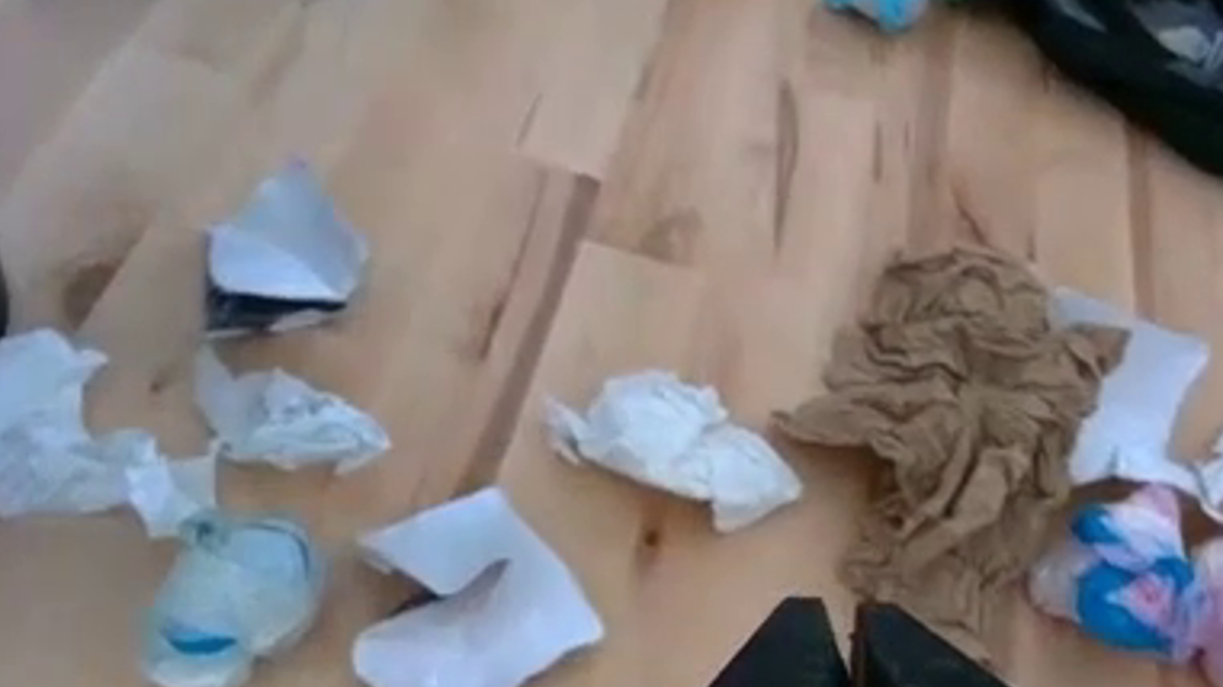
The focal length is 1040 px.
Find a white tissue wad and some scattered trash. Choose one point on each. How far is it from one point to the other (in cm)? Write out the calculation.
White tissue wad: at (463, 646), depth ≈ 28.0 cm
Scattered trash: at (284, 422), depth ≈ 28.6 cm
Difference in the image plane ≈ 8.0 cm
Depth difference = 28.6 − 28.0 = 0.6 cm
Distance = √(difference in the image plane² + depth difference²) = √(8.0² + 0.6²) = 8.0 cm
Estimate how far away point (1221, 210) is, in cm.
48.9
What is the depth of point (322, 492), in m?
0.303
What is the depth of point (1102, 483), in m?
0.361
